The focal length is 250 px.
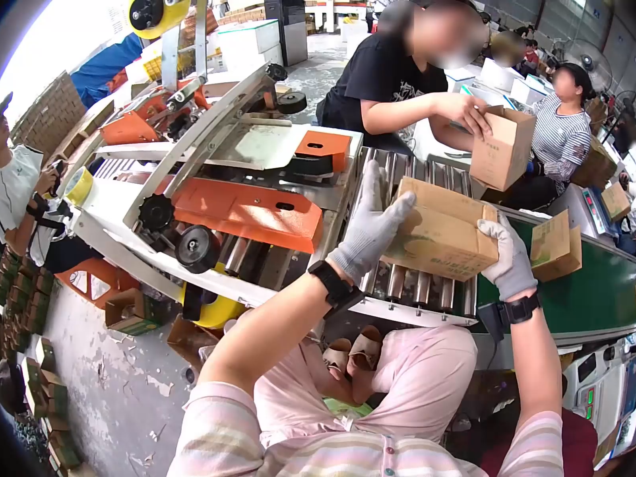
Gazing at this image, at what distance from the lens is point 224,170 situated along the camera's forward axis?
23.70 inches

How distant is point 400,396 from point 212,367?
378mm

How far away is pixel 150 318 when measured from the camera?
0.904m

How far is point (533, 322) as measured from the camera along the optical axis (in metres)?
0.227

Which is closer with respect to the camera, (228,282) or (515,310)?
(515,310)

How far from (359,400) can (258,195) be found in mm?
639

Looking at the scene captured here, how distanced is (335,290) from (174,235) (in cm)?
29.4

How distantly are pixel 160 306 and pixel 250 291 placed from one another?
85.3 cm

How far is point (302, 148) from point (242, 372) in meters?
0.460

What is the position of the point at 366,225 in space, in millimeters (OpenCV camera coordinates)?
(62, -16, 307)

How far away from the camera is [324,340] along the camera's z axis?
87.3cm

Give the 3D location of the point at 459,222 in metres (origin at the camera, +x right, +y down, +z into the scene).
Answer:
(0.216, -0.026, 0.329)

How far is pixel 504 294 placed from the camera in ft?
0.922

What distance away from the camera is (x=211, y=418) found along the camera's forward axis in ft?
0.569

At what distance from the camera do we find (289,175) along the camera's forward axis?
0.622m

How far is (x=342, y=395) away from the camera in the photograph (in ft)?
2.026

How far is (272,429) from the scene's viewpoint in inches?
17.71

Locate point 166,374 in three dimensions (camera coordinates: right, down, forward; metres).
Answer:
(-0.733, 0.631, 0.860)

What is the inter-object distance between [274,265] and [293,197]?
211 millimetres
